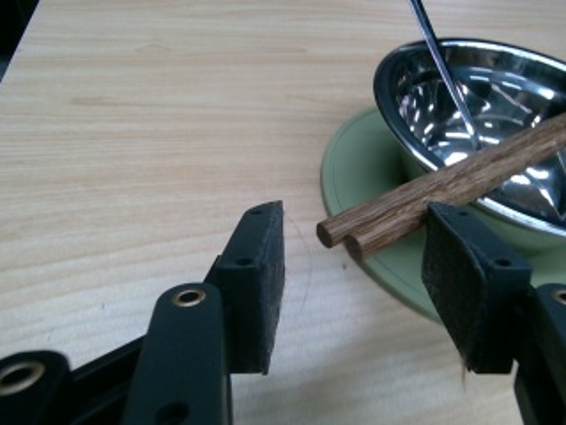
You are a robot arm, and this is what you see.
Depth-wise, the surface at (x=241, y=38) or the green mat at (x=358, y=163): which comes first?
The green mat at (x=358, y=163)

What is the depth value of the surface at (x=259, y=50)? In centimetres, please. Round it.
27 centimeters

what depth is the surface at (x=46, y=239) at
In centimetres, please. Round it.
16 centimeters

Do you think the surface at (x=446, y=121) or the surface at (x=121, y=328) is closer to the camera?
The surface at (x=121, y=328)

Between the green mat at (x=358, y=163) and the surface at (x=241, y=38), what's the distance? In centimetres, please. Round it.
15 centimeters

